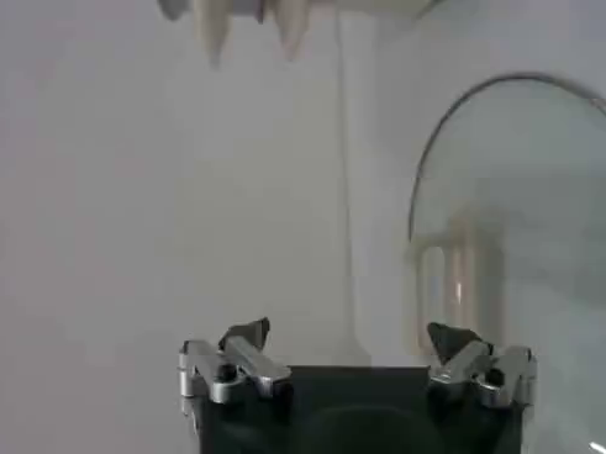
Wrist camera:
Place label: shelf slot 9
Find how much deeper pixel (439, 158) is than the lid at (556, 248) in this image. approximately 12.0 centimeters
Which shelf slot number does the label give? The label gives shelf slot 9.
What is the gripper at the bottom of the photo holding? Nothing can be seen held between its fingers.
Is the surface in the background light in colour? Yes, it is a pale, whitish surface.
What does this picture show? A blurry view from a robot gripper looking over a pale surface, with a round, clear, metal-rimmed object partly in view on the right.
